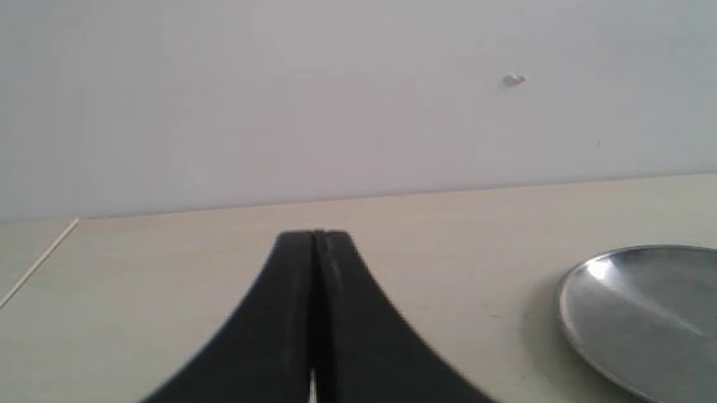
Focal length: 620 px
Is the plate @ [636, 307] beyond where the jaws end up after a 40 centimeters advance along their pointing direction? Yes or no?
No
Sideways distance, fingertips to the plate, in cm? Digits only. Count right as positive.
23.8
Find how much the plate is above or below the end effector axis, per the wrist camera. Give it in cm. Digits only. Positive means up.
-22.6
